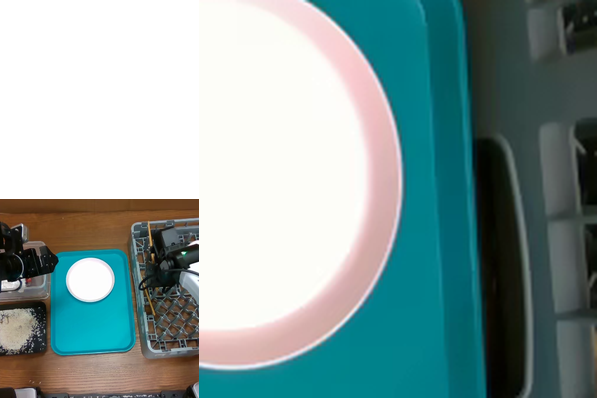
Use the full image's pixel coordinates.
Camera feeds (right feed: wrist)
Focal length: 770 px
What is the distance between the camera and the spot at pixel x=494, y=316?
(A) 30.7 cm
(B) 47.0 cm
B
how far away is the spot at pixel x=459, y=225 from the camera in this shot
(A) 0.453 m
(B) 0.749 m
A
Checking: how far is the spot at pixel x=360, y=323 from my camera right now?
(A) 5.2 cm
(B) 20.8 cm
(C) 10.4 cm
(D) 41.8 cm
D
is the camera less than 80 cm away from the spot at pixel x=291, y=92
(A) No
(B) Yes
B
